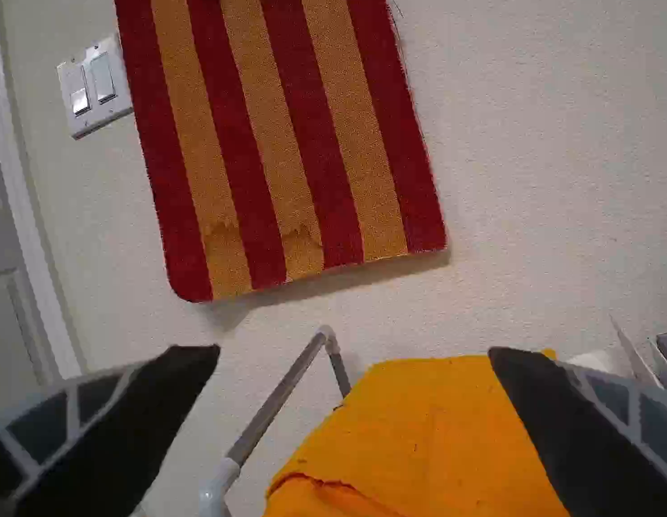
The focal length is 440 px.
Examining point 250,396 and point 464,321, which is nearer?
point 464,321

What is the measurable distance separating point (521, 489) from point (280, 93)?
1.499 feet

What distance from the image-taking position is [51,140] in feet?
1.98

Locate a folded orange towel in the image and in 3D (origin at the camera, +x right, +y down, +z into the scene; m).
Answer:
(428, 469), at (0.050, 0.113, 0.229)

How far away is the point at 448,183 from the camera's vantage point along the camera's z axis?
47.7 cm

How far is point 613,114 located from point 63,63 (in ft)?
2.34

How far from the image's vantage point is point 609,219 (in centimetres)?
43.9

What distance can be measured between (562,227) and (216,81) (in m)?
0.44

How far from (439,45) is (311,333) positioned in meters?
0.37

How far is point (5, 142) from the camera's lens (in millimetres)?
616

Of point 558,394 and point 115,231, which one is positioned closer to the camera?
point 558,394

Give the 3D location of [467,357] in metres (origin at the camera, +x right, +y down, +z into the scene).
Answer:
(0.124, 0.092, 0.398)

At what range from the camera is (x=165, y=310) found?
1.934 ft

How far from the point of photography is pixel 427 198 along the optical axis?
475mm

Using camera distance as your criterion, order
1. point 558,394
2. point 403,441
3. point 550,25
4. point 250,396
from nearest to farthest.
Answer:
point 558,394 < point 403,441 < point 550,25 < point 250,396

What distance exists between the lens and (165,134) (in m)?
0.54

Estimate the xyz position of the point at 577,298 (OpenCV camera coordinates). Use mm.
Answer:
(267, 46, 459)

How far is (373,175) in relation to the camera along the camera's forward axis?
0.49 meters
